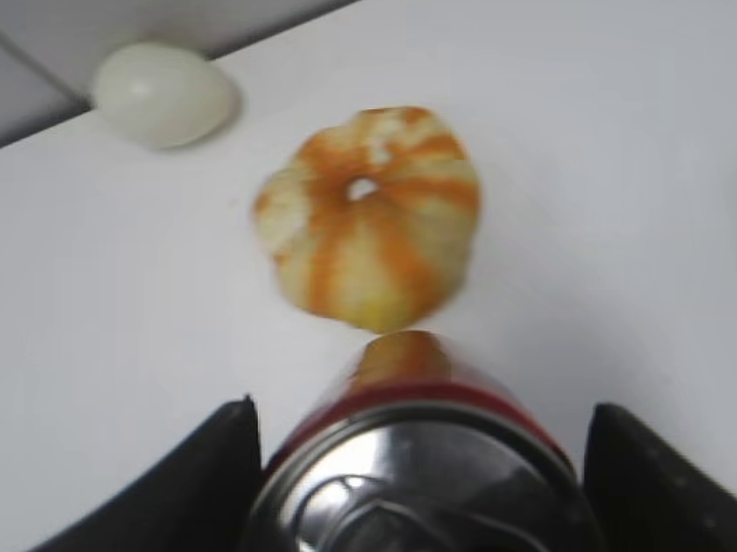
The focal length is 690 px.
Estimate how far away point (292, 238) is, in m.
0.304
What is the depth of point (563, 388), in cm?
32.3
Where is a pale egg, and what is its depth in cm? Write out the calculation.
Position in the image: (161, 94)
Edge pixels: (123, 133), (200, 56)
Apparent span = sqrt((200 - 123)^2 + (133 - 56)^2) = 109 px
Physical span ≈ 5.1 cm
Depth = focal length * physical span / apparent span = 690 * 5.1 / 109 = 32.3 cm
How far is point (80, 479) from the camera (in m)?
0.322
